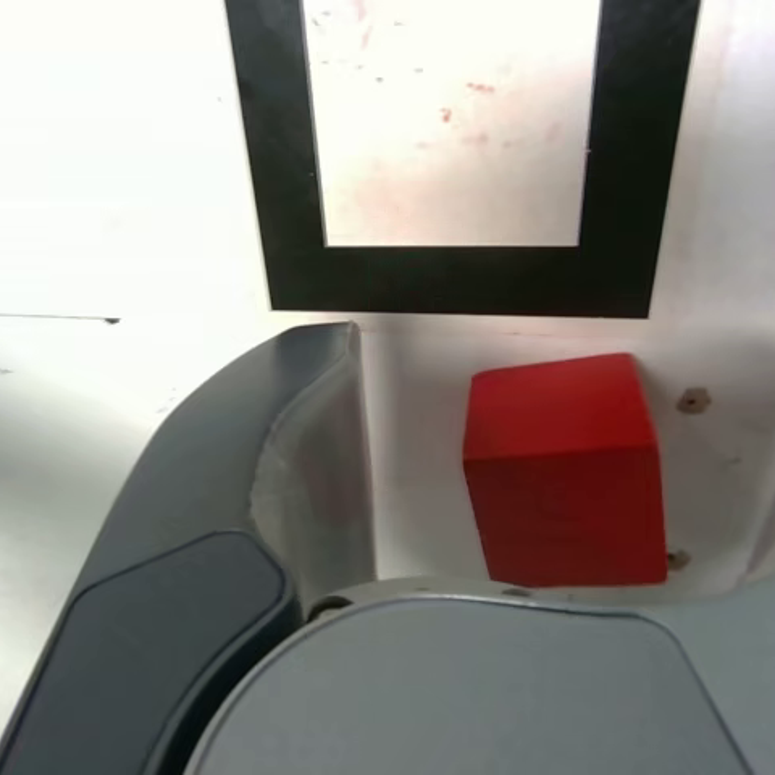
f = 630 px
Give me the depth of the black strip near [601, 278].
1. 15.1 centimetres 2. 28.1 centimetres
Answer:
1
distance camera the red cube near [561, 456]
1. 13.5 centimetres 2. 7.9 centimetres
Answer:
1
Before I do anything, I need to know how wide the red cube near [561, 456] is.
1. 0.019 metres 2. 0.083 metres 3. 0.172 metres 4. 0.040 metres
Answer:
4
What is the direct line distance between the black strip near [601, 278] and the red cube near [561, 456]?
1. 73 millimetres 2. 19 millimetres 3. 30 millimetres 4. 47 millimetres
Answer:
4
